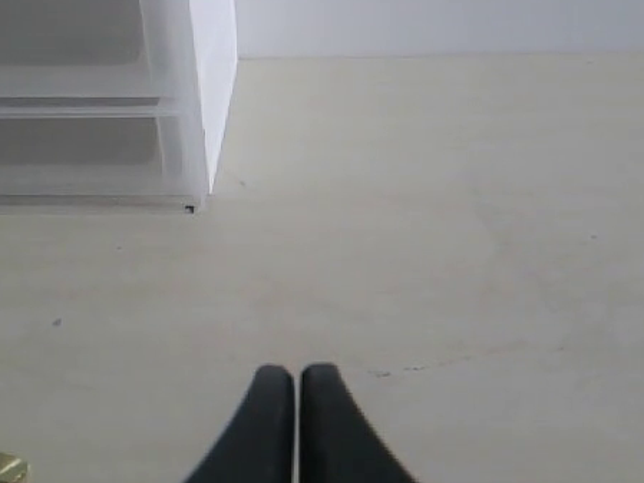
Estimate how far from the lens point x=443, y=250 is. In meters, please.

Roughly 0.432 m.

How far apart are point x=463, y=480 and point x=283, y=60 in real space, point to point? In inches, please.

Best guess: 18.2 in.

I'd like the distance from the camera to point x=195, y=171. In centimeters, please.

Estimated at 46.0 cm.

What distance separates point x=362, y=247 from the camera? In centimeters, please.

Around 43.6 cm.

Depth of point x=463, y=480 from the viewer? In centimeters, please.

It's about 30.4 cm away.

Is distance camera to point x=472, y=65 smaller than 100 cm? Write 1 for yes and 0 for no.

1

